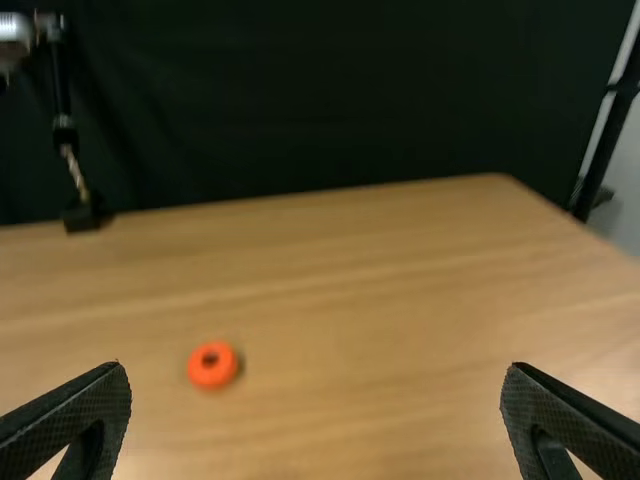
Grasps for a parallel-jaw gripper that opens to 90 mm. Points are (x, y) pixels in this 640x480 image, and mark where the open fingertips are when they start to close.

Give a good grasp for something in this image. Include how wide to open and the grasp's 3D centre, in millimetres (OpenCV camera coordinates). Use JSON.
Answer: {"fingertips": [[178, 383], [249, 360]], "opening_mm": 64, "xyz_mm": [-89, 118, 349]}

